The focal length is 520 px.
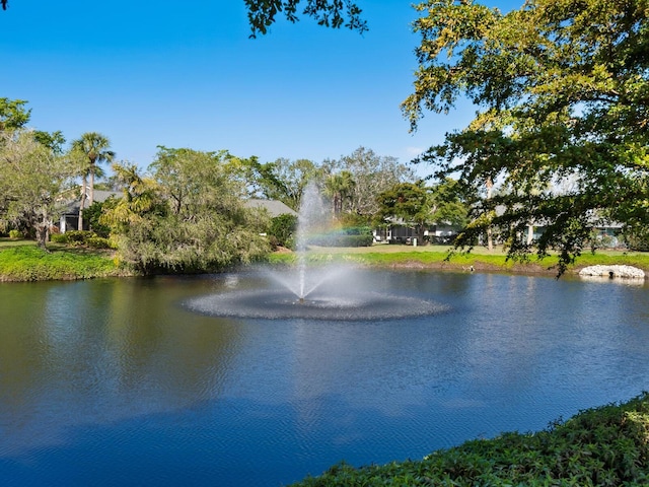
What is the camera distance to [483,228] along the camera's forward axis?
25.8 feet

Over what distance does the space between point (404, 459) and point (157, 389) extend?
5457 millimetres

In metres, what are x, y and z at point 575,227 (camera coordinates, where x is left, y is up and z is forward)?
(-3.56, 0.22, 7.36)

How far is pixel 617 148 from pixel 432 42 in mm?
4931

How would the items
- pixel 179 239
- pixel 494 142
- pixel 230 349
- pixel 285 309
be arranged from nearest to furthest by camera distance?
pixel 494 142, pixel 230 349, pixel 285 309, pixel 179 239

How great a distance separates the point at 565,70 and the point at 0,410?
11.0 meters

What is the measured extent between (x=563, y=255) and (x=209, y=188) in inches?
1018

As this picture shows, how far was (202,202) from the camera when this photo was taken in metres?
31.3

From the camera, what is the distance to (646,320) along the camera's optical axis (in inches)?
728

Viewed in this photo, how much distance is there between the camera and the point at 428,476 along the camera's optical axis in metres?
4.58

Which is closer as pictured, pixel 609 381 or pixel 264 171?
pixel 609 381

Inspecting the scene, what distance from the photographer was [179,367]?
1206cm

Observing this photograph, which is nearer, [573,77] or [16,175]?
[573,77]

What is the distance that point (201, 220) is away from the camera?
30719 millimetres

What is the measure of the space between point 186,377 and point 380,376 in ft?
14.0

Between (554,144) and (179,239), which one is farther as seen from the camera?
(179,239)

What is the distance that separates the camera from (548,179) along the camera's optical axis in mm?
7238

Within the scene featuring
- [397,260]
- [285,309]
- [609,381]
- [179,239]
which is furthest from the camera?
[397,260]

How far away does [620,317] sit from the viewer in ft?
62.3

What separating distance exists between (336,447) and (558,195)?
5.00 meters

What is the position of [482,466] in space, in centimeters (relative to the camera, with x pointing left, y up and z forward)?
(-147, -207, 483)

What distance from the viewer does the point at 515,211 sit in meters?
7.87

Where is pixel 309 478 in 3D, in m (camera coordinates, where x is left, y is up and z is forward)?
(0.14, -2.21, 4.89)
